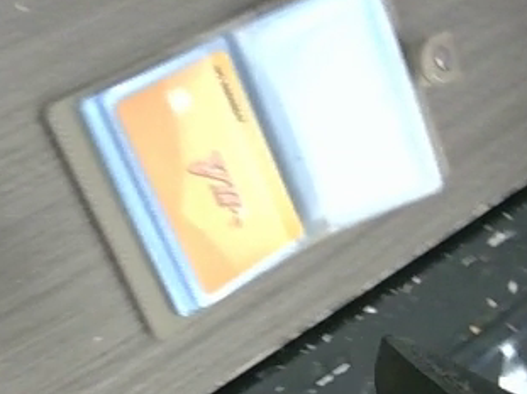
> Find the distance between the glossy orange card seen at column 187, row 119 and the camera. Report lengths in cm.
Roughly 29 centimeters from the viewpoint.
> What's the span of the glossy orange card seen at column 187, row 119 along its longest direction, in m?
close to 0.09 meters
